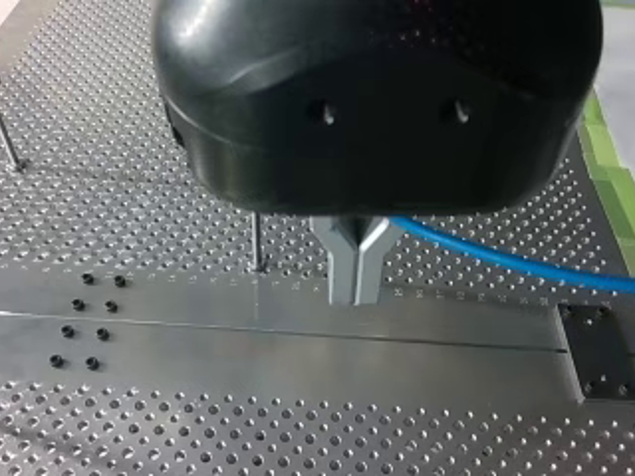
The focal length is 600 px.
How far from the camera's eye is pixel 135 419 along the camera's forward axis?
0.479 metres

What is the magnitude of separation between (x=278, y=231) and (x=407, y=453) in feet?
0.860

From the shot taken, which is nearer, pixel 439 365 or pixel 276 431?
pixel 276 431

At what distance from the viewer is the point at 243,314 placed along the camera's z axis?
0.557 m

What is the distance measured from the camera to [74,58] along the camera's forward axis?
82.9cm

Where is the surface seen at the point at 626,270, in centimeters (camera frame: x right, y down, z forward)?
(31.3, 3.3, 62.0)

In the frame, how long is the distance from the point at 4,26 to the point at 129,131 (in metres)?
0.322

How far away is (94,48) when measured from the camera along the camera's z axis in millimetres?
850

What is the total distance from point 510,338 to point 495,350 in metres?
0.022

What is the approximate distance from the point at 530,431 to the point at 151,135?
52.2 cm

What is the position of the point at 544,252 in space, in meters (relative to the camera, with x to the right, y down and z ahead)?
(0.235, 0.016, 0.632)

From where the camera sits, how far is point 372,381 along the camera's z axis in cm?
51.6

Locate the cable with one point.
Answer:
(524, 262)

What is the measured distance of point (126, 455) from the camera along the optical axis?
462 millimetres

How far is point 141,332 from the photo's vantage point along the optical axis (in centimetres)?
53.6

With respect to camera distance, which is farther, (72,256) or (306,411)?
(72,256)

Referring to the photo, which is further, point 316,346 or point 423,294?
point 423,294

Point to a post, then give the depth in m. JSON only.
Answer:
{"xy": [254, 238], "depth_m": 0.568}

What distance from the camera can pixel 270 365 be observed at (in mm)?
521
